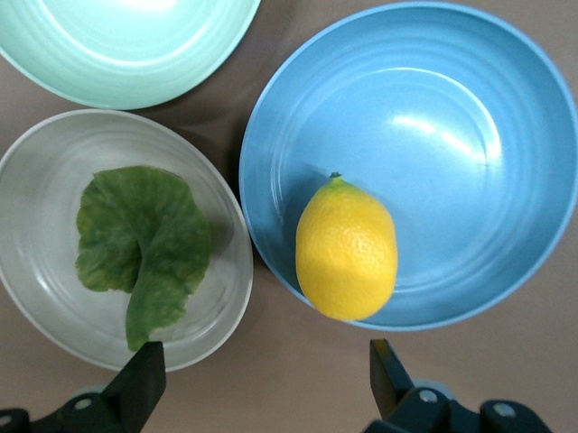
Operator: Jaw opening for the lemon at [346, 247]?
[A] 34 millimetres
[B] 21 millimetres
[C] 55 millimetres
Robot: C
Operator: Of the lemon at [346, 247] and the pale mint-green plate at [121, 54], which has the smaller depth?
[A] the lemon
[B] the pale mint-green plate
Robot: A
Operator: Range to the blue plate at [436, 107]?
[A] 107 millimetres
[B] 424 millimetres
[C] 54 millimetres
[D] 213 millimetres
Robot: D
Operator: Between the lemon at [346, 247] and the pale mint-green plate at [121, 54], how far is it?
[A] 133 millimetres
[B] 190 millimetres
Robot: B
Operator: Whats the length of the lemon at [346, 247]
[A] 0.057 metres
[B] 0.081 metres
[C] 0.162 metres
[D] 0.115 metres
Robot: B
